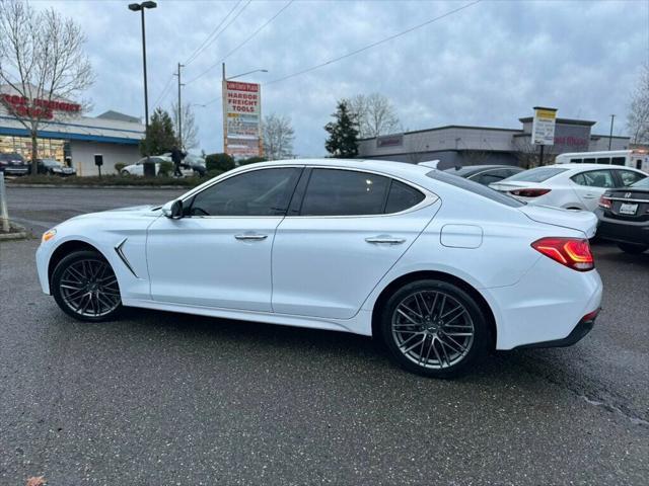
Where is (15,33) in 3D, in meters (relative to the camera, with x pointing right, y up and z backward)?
(-15.81, 10.72, -23.31)

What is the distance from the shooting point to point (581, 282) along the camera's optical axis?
9.99 feet

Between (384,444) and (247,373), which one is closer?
(384,444)

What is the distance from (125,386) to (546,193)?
24.4ft

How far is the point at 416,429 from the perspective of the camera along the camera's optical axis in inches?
108

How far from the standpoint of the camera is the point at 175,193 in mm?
21156

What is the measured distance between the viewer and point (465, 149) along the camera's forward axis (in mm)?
43094

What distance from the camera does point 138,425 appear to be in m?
2.73

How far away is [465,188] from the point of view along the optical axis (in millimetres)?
3447

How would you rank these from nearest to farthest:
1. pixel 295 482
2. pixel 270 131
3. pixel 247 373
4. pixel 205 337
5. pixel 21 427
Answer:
pixel 295 482
pixel 21 427
pixel 247 373
pixel 205 337
pixel 270 131

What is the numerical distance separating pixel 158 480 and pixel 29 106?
102 ft

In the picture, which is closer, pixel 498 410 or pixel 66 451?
pixel 66 451

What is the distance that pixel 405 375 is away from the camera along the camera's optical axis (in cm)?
340

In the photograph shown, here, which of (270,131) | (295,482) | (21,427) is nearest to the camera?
(295,482)

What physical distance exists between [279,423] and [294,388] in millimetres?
424

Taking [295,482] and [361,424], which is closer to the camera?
[295,482]

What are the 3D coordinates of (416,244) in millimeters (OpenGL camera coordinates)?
(649, -11, -3219)

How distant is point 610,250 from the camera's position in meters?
8.37

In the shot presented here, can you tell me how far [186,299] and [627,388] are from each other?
136 inches

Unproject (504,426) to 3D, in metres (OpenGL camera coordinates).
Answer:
(1.09, -1.12, -2.77)

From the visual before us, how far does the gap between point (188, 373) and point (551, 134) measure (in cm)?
2370

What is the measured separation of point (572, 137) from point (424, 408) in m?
50.1

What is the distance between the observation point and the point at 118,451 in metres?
2.50
